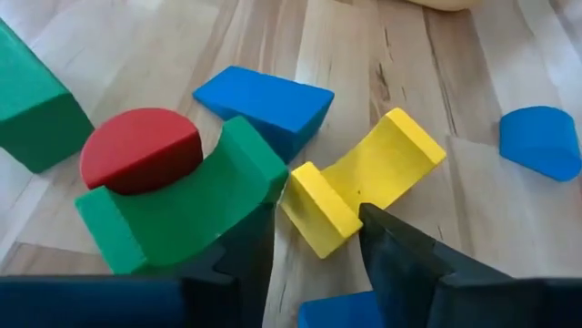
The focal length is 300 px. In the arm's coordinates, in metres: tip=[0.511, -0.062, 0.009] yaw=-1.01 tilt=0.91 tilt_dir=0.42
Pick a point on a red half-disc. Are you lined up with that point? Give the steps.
Red half-disc: at (141, 159)
Spot straight below the gripper: (320, 218)
Gap right in the picture: about -0.062 m
Gap up in the picture: about 0.009 m
Picture right, in the arm's axes = (cos(yaw), sin(yaw)) = (cos(-1.01), sin(-1.01)) = (0.532, -0.847)
Picture up, in the arm's axes = (-sin(yaw), cos(yaw)) = (0.847, 0.532)
Move = gap right * picture right + gap up * picture up = -0.062 * (0.532, -0.847) + 0.009 * (0.847, 0.532) = (-0.025, 0.057) m
Target = tip + move = (0.511, -0.062) + (-0.025, 0.057) = (0.486, -0.005) m
Length of the move = sqrt((-0.025)^2 + 0.057^2) = 0.062 m
Lined up (within 0.02 m)? 0.062 >= 0.02, so no
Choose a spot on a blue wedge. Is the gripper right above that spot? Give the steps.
Blue wedge: at (268, 100)
Spot straight below the gripper: (320, 218)
Gap right in the picture: about -0.022 m
Gap up in the picture: about 0.052 m
Picture right, in the arm's axes = (cos(yaw), sin(yaw)) = (cos(-1.01), sin(-1.01)) = (0.532, -0.847)
Picture up, in the arm's axes = (-sin(yaw), cos(yaw)) = (0.847, 0.532)
Move = gap right * picture right + gap up * picture up = -0.022 * (0.532, -0.847) + 0.052 * (0.847, 0.532) = (0.032, 0.046) m
Target = tip + move = (0.511, -0.062) + (0.032, 0.046) = (0.543, -0.016) m
Length of the move = sqrt(0.032^2 + 0.046^2) = 0.056 m
Lined up (within 0.02 m)? 0.056 >= 0.02, so no
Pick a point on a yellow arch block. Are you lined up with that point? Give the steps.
Yellow arch block: at (365, 178)
Spot straight below the gripper: (320, 218)
Gap right in the picture: about 0.018 m
Gap up in the picture: about 0.016 m
Picture right, in the arm's axes = (cos(yaw), sin(yaw)) = (cos(-1.01), sin(-1.01)) = (0.532, -0.847)
Picture up, in the arm's axes = (-sin(yaw), cos(yaw)) = (0.847, 0.532)
Move = gap right * picture right + gap up * picture up = 0.018 * (0.532, -0.847) + 0.016 * (0.847, 0.532) = (0.023, -0.007) m
Target = tip + move = (0.511, -0.062) + (0.023, -0.007) = (0.534, -0.069) m
Length of the move = sqrt(0.023^2 + (-0.007)^2) = 0.024 m
Lined up (within 0.02 m)? 0.024 >= 0.02, so no
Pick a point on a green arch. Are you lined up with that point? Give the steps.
Green arch: at (182, 205)
Spot straight below the gripper: (320, 218)
Gap right in the picture: about -0.050 m
Gap up in the picture: about 0.003 m
Picture right, in the arm's axes = (cos(yaw), sin(yaw)) = (cos(-1.01), sin(-1.01)) = (0.532, -0.847)
Picture up, in the arm's axes = (-sin(yaw), cos(yaw)) = (0.847, 0.532)
Move = gap right * picture right + gap up * picture up = -0.050 * (0.532, -0.847) + 0.003 * (0.847, 0.532) = (-0.024, 0.044) m
Target = tip + move = (0.511, -0.062) + (-0.024, 0.044) = (0.487, -0.018) m
Length of the move = sqrt((-0.024)^2 + 0.044^2) = 0.050 m
Lined up (within 0.02 m)? 0.050 >= 0.02, so no
